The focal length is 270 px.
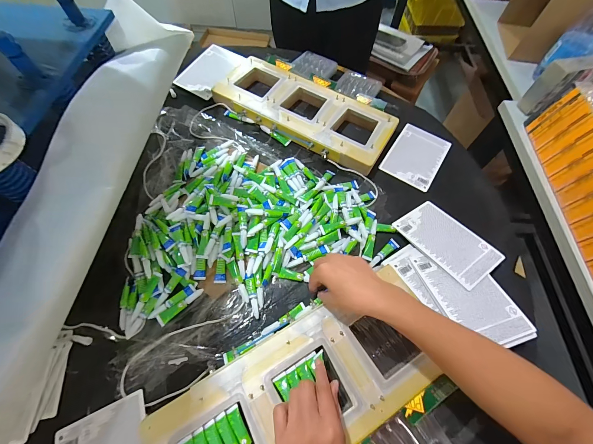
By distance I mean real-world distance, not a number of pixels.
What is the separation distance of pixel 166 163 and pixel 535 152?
84.4cm

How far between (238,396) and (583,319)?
0.622 meters

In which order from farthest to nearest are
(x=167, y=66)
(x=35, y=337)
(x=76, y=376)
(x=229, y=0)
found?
(x=229, y=0) > (x=167, y=66) > (x=76, y=376) > (x=35, y=337)

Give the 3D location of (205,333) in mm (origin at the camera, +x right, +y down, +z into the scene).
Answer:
(-147, 179, 428)

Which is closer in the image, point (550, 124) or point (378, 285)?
point (378, 285)

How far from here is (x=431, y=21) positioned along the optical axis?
1886 millimetres

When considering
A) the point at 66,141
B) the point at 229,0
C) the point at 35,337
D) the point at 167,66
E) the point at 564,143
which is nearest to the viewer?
the point at 35,337

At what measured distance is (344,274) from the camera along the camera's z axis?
0.354 meters

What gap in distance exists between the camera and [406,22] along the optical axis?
6.583 feet

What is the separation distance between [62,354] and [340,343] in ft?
1.387

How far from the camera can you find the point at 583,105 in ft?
1.760

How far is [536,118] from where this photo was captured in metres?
0.637

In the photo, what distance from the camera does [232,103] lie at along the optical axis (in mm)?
631

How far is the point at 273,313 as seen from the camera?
1.471 feet

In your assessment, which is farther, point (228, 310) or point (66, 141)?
point (228, 310)

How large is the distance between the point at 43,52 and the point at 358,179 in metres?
0.543

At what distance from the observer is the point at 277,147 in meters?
0.613

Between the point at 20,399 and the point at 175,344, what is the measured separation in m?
0.171

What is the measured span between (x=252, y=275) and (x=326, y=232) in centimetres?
15.5

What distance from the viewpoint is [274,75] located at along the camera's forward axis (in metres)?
0.676

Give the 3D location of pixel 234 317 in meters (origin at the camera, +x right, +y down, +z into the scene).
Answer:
(-0.104, 0.159, 0.442)

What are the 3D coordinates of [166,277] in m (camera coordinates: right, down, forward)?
(-0.224, 0.095, 0.458)

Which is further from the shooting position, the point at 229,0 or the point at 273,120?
the point at 229,0
